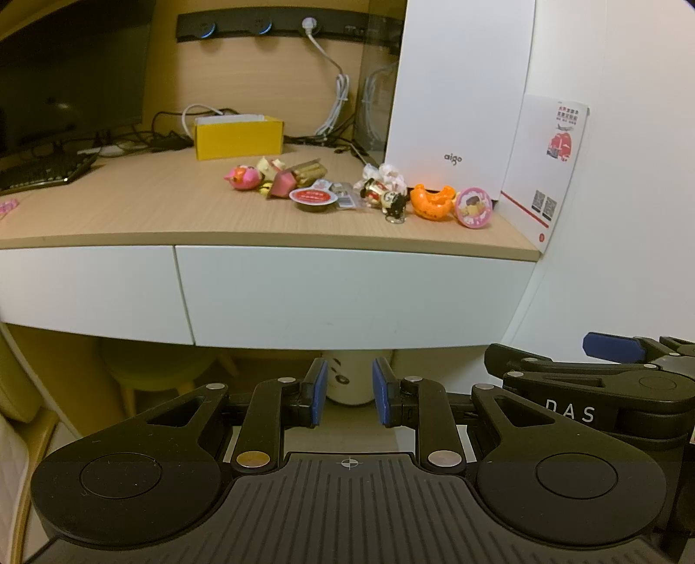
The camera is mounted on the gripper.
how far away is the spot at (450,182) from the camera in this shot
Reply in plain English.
The z-distance from the camera to the spot at (450,182) is 45.0 centimeters.
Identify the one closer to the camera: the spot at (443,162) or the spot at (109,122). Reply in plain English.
The spot at (443,162) and the spot at (109,122) differ in depth, and the closer of them is the spot at (443,162).
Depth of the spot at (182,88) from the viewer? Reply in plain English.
The distance from the camera to the spot at (182,88) is 59.0 centimeters.
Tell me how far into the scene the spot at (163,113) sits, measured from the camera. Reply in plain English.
The estimated depth of the spot at (163,113) from the camera is 61.1 centimeters.
